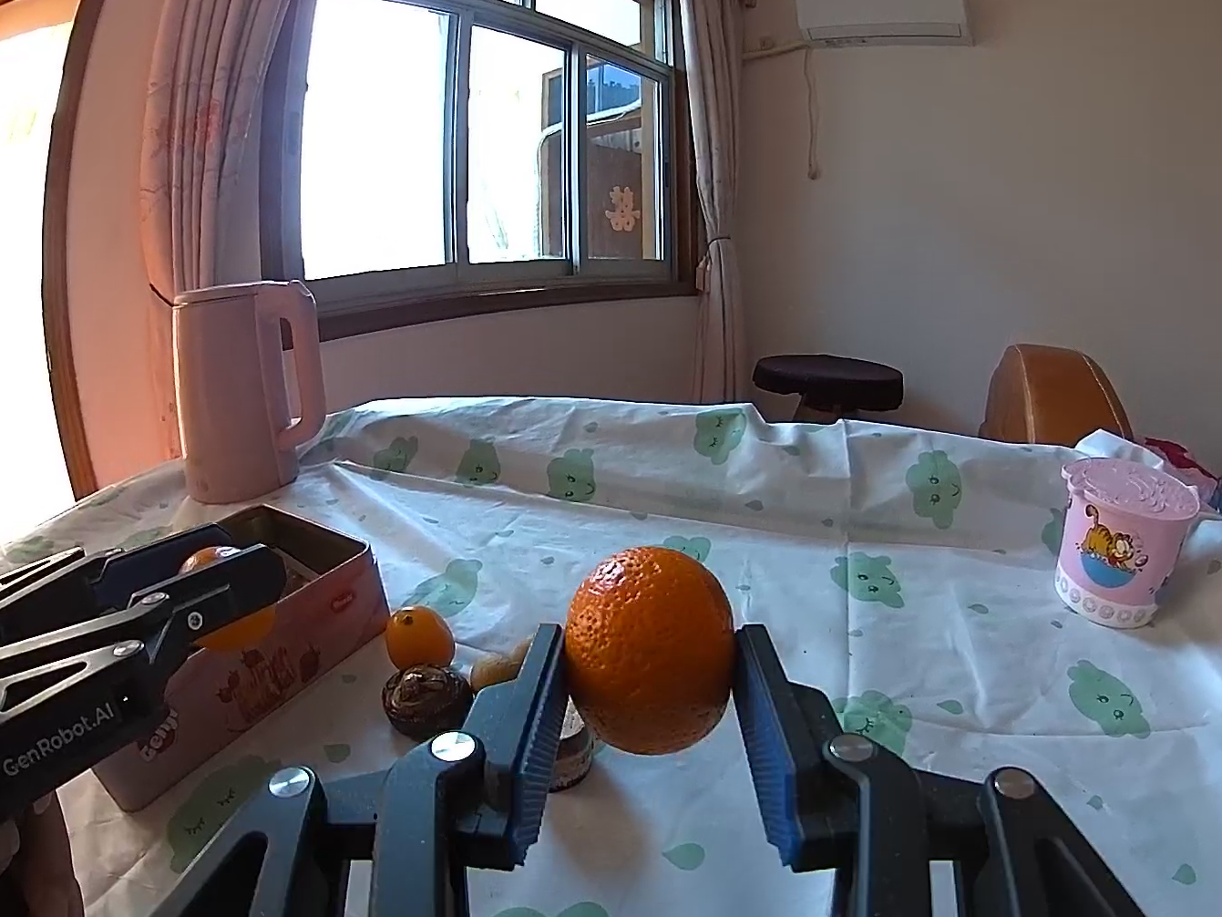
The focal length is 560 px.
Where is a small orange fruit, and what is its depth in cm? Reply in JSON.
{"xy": [647, 633], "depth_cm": 10.5}
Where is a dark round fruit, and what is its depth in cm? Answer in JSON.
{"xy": [424, 700], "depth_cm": 20.9}
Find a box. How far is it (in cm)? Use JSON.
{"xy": [333, 601], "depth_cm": 25.0}
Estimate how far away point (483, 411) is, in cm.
50.9
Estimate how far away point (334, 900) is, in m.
0.05
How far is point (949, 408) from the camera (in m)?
2.15
